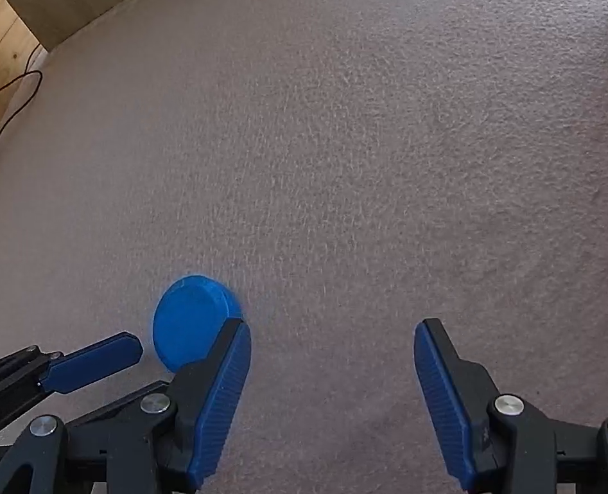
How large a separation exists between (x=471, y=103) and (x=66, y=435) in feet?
0.654

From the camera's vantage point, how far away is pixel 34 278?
29.3 cm

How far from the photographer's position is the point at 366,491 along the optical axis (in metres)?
0.135

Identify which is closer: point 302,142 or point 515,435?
point 515,435

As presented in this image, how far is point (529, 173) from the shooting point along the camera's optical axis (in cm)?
14.7

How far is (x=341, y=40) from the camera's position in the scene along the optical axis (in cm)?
22.0

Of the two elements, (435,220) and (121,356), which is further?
(121,356)

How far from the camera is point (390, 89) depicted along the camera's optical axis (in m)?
0.192

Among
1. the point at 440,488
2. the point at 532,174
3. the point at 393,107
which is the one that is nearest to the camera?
the point at 440,488

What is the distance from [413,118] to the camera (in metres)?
0.180

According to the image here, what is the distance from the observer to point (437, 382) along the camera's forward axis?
0.092 meters

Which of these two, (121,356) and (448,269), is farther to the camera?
(121,356)

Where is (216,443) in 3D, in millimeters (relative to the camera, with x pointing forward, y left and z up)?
(81, 20, -45)

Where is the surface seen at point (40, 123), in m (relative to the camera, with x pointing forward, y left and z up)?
(0.415, 0.346, 0.153)

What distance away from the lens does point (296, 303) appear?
17.6 cm

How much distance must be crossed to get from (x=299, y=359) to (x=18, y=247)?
336mm

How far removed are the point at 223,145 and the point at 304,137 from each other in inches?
2.18

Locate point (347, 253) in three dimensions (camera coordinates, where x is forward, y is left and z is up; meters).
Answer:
(0.173, -0.019, -0.003)

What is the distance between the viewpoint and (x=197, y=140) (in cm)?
24.4

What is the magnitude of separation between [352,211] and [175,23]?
0.292m

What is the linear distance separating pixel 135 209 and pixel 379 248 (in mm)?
170

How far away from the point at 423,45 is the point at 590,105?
97 millimetres

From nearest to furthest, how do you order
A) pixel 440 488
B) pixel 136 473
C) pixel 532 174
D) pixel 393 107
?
pixel 136 473 → pixel 440 488 → pixel 532 174 → pixel 393 107
